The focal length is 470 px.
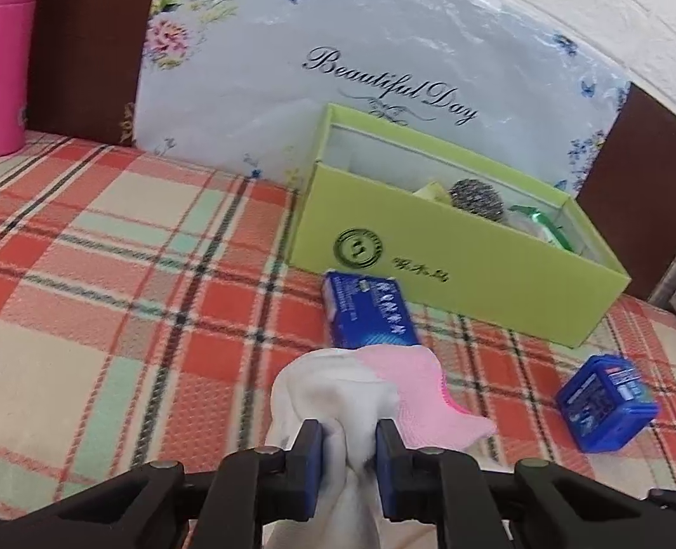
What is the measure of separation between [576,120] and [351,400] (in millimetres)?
436

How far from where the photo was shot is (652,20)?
387 mm

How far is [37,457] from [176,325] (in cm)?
12.1

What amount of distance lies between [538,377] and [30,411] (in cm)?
35.5

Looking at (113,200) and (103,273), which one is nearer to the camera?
(103,273)

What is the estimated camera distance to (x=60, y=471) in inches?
7.07

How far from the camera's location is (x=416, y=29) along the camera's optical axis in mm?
396

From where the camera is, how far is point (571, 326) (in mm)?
383

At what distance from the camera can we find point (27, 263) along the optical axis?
27.2 cm

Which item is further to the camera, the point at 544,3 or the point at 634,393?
the point at 544,3

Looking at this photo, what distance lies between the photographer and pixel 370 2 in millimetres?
381

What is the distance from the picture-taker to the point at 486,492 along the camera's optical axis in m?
0.080

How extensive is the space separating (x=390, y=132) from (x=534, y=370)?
0.855 feet

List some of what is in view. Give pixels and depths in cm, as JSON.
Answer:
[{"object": "flat blue carton", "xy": [371, 318], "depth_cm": 31.3}, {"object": "open lime-green box", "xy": [451, 266], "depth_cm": 35.1}, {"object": "pink bottle", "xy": [3, 56], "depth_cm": 32.6}, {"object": "pink cuff", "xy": [356, 390], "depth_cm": 15.2}, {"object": "small blue tub", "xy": [606, 403], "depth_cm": 28.6}]

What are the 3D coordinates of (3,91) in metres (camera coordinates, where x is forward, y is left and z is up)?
(0.345, 0.321, 0.184)

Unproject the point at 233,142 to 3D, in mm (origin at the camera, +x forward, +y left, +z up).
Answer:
(461, 107, 136)

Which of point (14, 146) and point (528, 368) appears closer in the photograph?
point (528, 368)

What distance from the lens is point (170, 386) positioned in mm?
242
